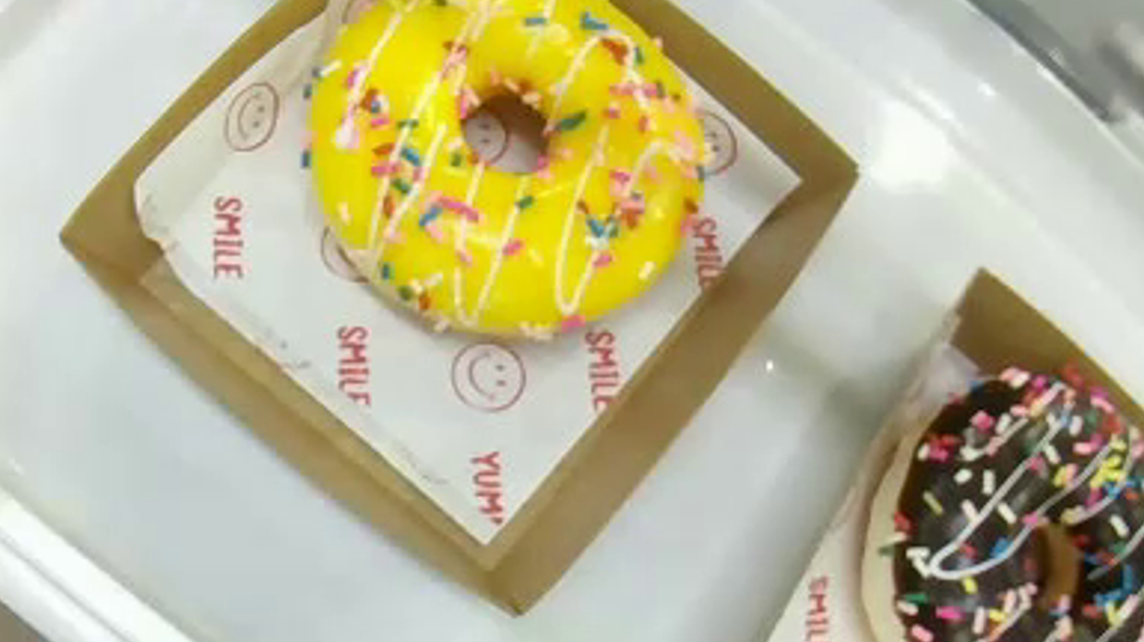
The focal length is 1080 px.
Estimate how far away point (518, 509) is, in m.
0.250
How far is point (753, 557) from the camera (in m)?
0.257
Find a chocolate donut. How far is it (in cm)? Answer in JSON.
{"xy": [1023, 539], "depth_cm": 22.4}
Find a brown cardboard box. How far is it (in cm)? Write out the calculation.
Location: (628, 438)
Edges: (243, 35), (697, 409)
Apparent size = √((697 - 243)² + (409 - 35)²) = 588 px
Actual size ≈ 13.6 cm
Distance = focal length · actual size / apparent size = 1080 · 13.6 / 588 = 25.0 cm
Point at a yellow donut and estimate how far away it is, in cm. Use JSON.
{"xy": [488, 251], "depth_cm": 22.7}
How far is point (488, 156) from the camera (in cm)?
25.1
